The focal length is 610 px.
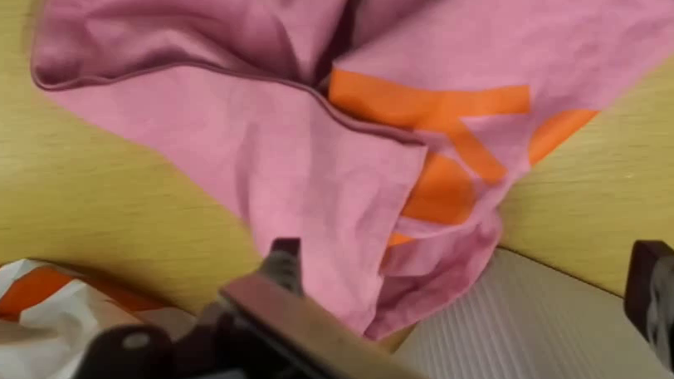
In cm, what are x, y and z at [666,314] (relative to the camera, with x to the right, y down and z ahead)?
(7.8, 2.9, 14.2)

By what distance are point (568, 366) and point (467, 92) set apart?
0.130m

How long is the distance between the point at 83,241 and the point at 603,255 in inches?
11.88

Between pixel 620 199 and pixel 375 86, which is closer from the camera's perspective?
pixel 375 86

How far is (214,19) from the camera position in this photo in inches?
10.61

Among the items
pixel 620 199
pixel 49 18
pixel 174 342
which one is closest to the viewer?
pixel 174 342

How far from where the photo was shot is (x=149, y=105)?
0.270 meters

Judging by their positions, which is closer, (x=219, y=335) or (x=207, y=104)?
(x=219, y=335)

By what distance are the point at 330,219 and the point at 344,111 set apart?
5.3 centimetres

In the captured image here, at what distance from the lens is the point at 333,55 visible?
0.278m

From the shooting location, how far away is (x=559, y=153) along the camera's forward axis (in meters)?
0.324

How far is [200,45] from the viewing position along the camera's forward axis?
26.2cm

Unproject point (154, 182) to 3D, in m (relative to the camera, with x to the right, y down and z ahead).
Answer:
(-0.096, -0.004, 0.324)

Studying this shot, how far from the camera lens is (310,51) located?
272 millimetres

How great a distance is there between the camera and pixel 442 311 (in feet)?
1.112

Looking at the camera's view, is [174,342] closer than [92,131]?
Yes

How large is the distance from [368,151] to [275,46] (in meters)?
0.063

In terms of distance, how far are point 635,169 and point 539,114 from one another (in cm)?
8.9

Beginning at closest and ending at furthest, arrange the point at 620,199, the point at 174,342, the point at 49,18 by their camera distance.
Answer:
1. the point at 174,342
2. the point at 49,18
3. the point at 620,199

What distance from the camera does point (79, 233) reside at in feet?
1.115

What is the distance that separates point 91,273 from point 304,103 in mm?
176

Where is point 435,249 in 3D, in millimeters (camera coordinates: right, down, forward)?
(53, 32, 325)

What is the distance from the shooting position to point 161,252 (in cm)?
34.9
